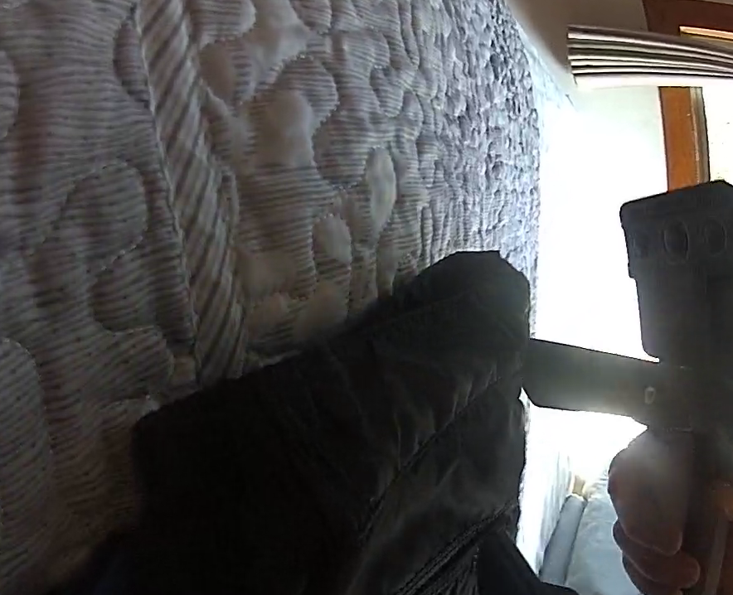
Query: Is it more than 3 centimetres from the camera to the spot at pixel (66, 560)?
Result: Yes
